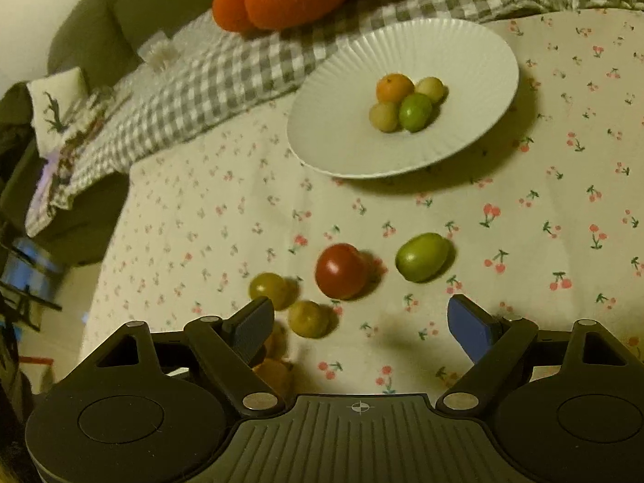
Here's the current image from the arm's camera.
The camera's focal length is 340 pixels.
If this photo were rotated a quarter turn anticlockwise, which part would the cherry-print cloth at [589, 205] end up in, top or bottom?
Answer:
top
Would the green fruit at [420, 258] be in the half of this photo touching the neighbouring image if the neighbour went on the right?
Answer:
yes
